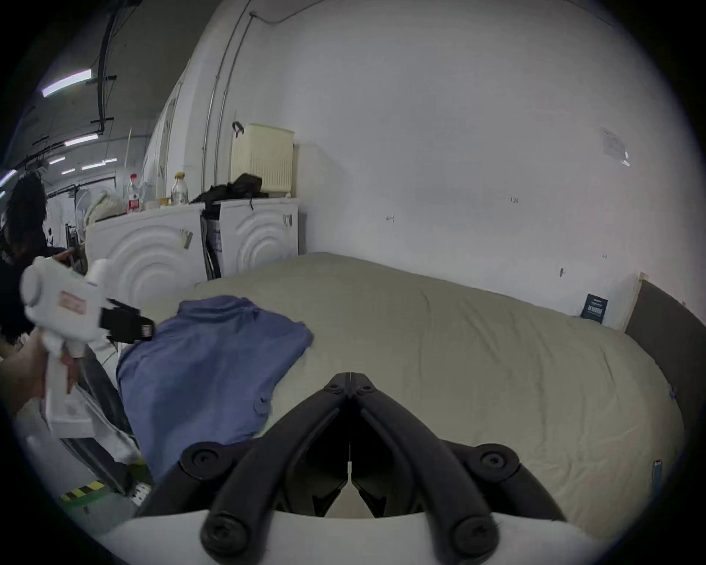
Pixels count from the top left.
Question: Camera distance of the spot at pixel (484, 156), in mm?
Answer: 758 mm

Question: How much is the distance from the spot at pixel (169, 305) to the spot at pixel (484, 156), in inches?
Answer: 57.1 in

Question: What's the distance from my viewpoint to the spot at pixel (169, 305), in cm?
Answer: 52.7 cm

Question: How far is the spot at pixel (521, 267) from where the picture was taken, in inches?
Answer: 31.6 in

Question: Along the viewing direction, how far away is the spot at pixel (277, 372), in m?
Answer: 0.357 m

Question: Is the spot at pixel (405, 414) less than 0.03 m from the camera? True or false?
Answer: false

